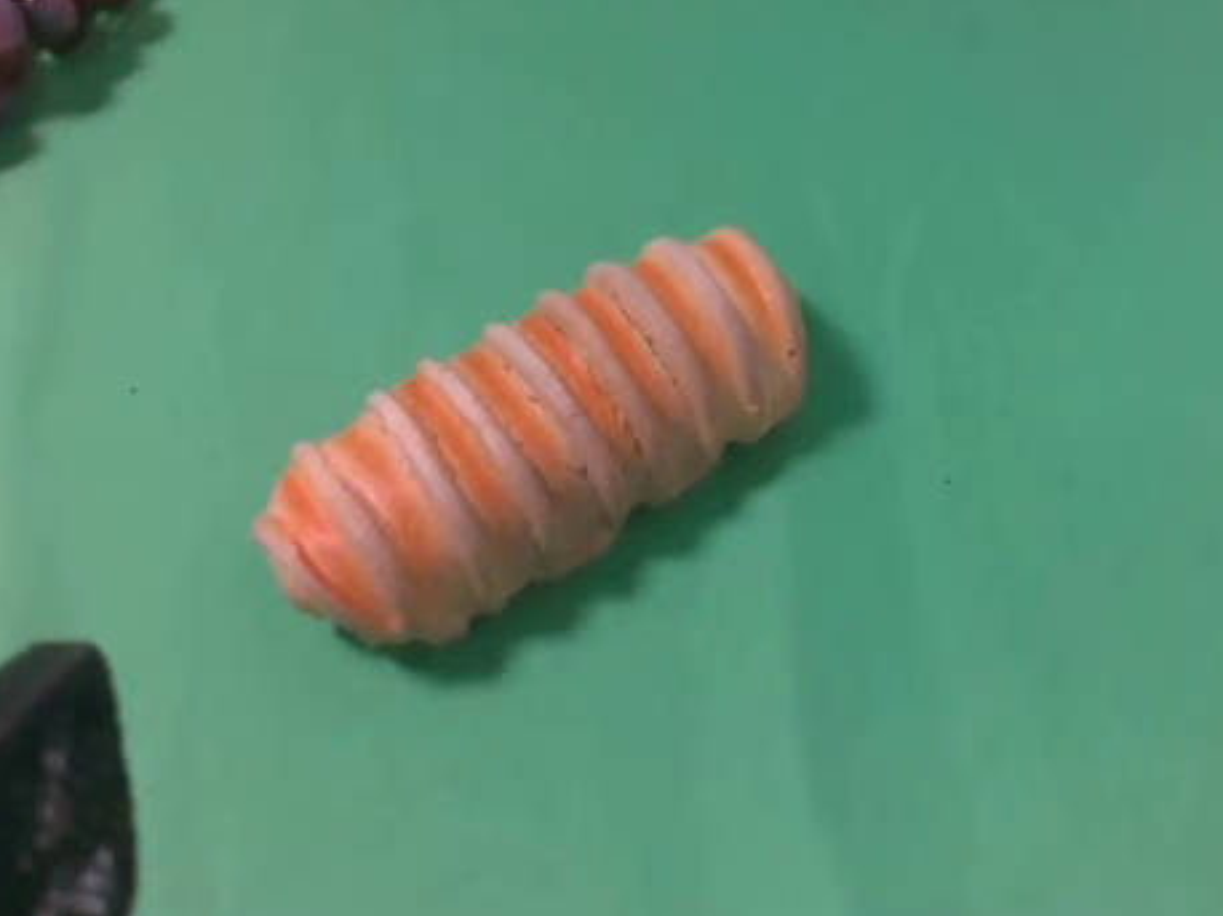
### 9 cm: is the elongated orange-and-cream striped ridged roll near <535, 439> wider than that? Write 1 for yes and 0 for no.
0

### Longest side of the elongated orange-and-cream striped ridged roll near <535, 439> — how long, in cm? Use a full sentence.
Judging from the image, the elongated orange-and-cream striped ridged roll near <535, 439> is about 14.1 cm long.

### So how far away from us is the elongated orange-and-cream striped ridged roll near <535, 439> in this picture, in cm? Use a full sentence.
The camera sees the elongated orange-and-cream striped ridged roll near <535, 439> at a depth of 37.6 cm.

